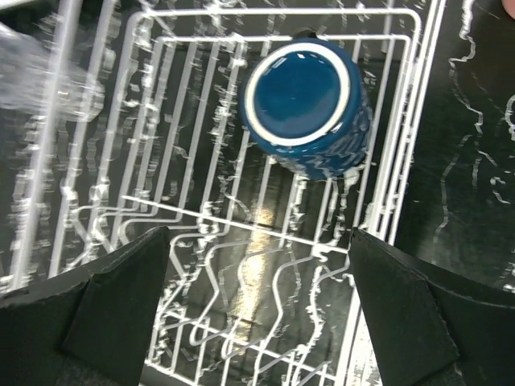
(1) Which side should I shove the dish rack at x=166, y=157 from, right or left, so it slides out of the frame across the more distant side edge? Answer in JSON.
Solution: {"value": "left"}
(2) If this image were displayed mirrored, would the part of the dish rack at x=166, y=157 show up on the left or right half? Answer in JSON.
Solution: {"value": "right"}
